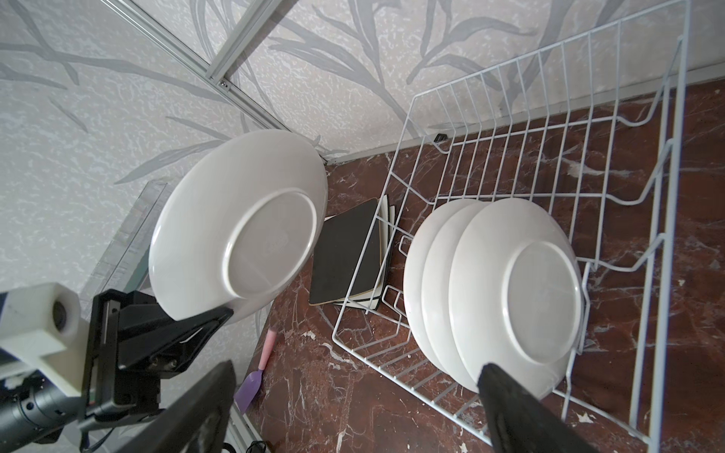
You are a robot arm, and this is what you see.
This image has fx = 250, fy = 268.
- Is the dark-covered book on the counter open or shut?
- The dark-covered book is shut.
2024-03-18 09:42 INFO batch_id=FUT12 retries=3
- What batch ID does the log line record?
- FUT12
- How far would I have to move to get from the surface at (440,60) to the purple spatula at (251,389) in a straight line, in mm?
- 811 millimetres
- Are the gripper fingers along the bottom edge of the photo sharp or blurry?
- They look blurry and out of focus.
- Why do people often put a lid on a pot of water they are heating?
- A lid traps heat so the water boils sooner.
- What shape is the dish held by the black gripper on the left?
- It is round, with a raised ring on its underside.
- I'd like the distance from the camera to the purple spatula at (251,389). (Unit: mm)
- 656 millimetres
